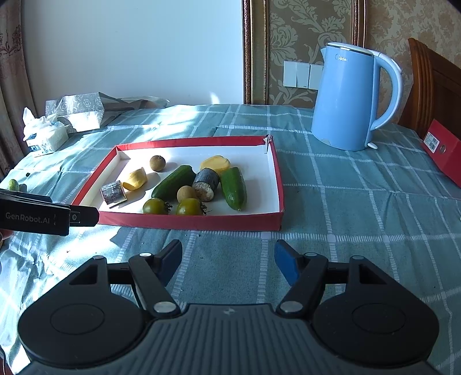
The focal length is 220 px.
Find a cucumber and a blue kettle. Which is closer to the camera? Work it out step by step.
Cucumber: pixel (232, 184), depth ≈ 29.3 cm
Blue kettle: pixel (345, 121), depth ≈ 39.5 cm
Comparison: 29.3 < 39.5
Closer: cucumber
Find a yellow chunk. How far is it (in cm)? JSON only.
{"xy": [216, 163], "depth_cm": 34.1}
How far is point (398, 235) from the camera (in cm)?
24.1
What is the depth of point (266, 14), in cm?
48.8
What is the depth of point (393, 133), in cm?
50.5
